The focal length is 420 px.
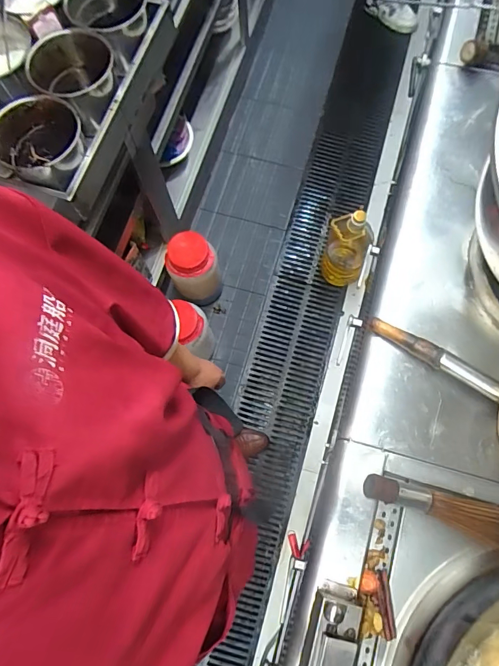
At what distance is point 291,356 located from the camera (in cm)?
160.2

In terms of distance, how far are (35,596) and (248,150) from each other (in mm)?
1958

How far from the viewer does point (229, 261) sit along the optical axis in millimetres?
1703

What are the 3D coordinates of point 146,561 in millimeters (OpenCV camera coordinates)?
(-76, 170, 302)

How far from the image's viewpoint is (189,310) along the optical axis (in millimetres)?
1415

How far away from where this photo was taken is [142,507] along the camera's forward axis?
0.305m

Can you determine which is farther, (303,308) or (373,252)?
(303,308)

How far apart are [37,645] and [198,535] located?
0.541ft

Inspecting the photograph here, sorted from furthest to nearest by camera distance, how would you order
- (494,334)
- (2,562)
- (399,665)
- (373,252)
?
(373,252)
(494,334)
(399,665)
(2,562)

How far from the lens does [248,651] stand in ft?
4.214

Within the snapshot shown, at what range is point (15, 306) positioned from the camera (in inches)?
10.80

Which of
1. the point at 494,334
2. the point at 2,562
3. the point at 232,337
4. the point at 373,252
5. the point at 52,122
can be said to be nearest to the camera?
the point at 2,562

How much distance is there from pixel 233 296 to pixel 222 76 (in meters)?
0.888

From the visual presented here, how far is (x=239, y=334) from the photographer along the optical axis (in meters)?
1.632

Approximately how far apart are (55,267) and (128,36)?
80.6cm

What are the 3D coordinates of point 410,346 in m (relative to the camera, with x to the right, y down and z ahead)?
(0.277, 0.025, 0.704)

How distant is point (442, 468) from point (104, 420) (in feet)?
1.937

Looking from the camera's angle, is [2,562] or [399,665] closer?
[2,562]

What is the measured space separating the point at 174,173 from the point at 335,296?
2.509 feet

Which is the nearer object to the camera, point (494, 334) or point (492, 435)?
point (492, 435)

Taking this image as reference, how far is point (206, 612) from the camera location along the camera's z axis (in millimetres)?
387

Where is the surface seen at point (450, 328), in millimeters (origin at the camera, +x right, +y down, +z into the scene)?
(387, -8, 786)

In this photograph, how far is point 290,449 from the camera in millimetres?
1483
